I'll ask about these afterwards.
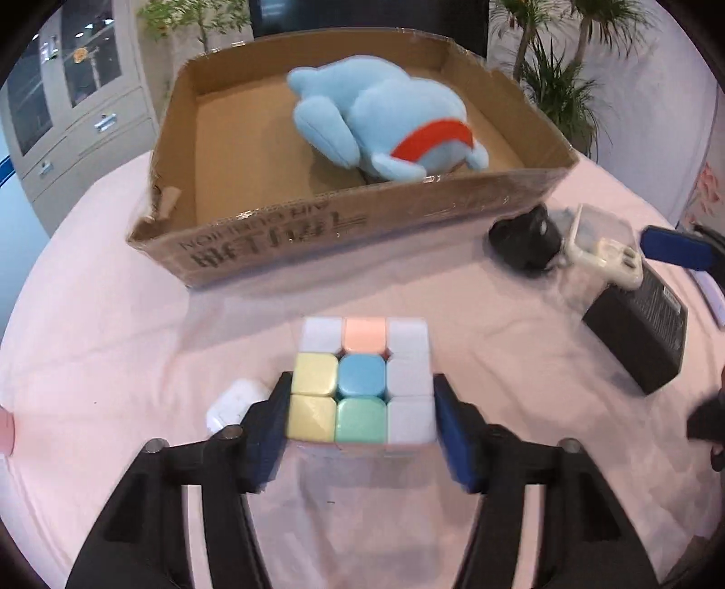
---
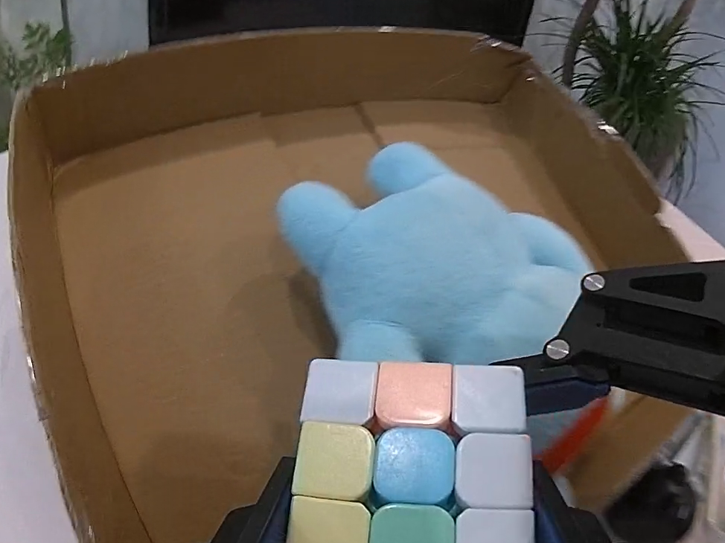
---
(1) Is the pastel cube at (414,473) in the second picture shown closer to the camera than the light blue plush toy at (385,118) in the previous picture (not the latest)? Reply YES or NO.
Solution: YES
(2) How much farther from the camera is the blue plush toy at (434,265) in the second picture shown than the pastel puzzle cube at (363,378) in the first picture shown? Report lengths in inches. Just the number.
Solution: 4.2
